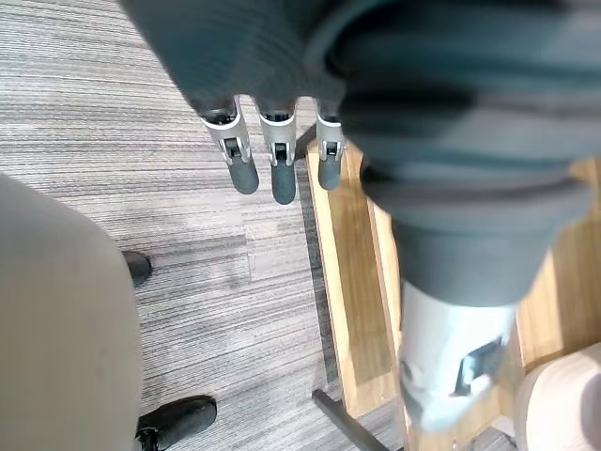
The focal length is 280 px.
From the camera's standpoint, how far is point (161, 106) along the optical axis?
525 mm

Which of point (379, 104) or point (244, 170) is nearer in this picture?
point (379, 104)

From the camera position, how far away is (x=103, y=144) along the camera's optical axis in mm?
482

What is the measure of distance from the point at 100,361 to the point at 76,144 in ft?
1.565

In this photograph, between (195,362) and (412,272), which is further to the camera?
(195,362)

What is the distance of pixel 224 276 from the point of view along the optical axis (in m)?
0.562

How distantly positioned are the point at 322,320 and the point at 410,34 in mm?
657

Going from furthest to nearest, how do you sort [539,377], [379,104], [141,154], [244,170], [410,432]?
1. [141,154]
2. [410,432]
3. [539,377]
4. [244,170]
5. [379,104]

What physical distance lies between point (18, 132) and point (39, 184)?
86mm

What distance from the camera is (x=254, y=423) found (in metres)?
0.578

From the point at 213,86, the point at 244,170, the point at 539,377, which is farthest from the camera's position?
the point at 539,377

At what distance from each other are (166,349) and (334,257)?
35.4 centimetres

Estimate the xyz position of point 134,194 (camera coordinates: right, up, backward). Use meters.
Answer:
(-0.309, 0.070, -0.500)

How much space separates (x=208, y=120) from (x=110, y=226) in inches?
18.56

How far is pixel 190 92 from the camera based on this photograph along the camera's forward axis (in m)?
0.086

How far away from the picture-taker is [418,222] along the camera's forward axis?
6.0cm

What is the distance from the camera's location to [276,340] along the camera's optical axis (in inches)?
23.82

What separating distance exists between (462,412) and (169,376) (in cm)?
56.7

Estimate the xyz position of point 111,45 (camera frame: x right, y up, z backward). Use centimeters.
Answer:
(-34.8, 33.0, -49.3)

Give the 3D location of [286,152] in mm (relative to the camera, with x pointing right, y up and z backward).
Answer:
(-12, 46, -160)

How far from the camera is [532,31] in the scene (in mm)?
38

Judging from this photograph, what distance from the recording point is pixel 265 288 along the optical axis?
0.599m

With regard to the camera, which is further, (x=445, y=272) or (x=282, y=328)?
(x=282, y=328)
